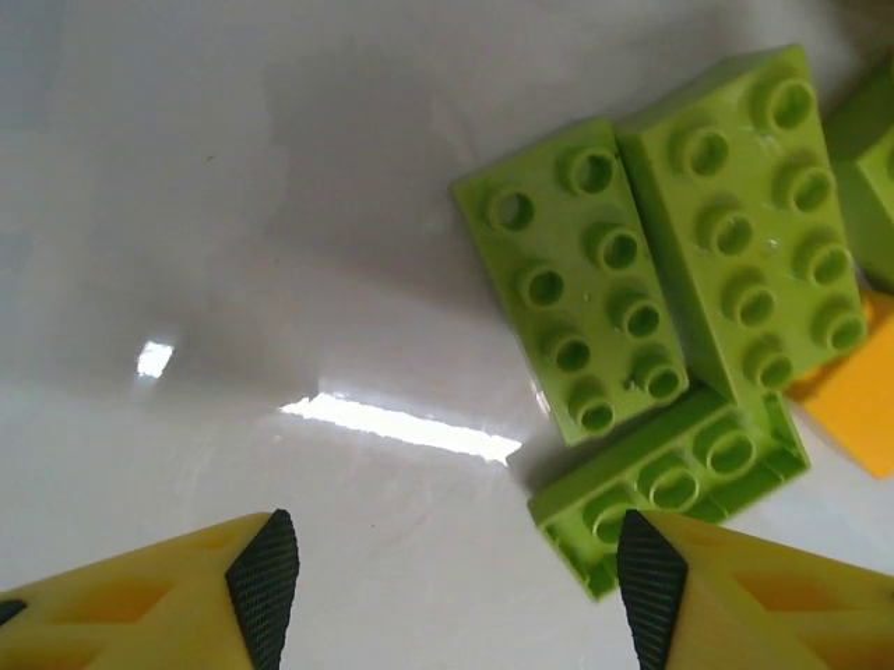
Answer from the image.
> Suppose wrapping paper unrolled sideways across the frame reached the green lego at <551, 212> first and the lime green brick at <724, 159> second. Which edge, left or right, did it start at?
left
> Suppose the gripper grabbed at its current spot and missed the lime green brick at <724, 159>; from the camera's view, was the lime green brick at <724, 159> to the left or right of the miss?
right
